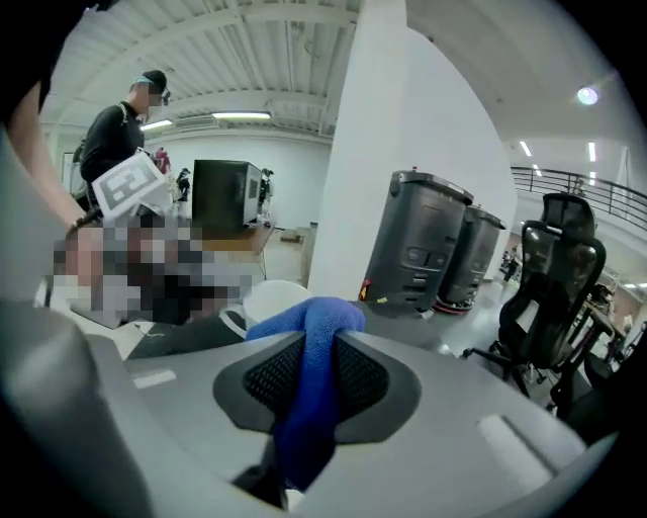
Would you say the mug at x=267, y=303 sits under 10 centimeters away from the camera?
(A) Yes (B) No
B
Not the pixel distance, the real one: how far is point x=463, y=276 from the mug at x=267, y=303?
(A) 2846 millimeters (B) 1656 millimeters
B
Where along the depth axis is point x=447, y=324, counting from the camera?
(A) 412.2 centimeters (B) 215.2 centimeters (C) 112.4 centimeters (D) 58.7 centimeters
C
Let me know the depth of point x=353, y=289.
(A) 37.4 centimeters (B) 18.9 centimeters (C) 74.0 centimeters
C
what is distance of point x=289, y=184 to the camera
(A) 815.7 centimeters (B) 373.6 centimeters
B
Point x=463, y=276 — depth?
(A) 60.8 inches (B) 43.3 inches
B
